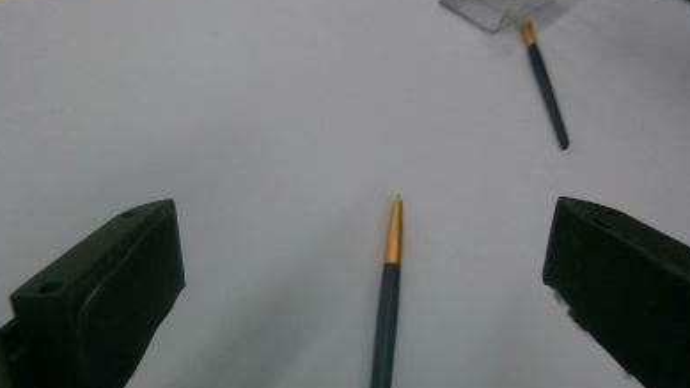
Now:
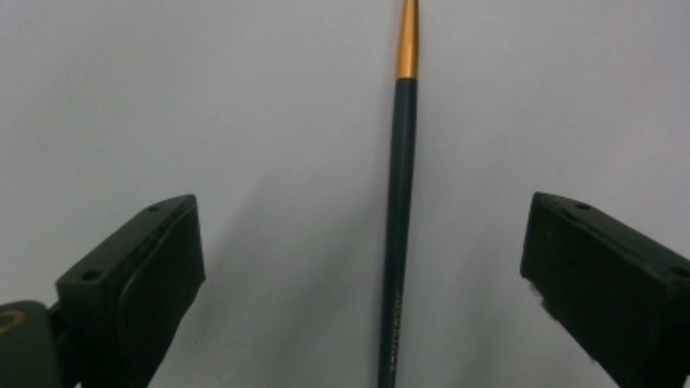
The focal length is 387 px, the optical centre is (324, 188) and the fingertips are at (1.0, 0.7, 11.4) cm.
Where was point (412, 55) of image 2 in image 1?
[397, 247]
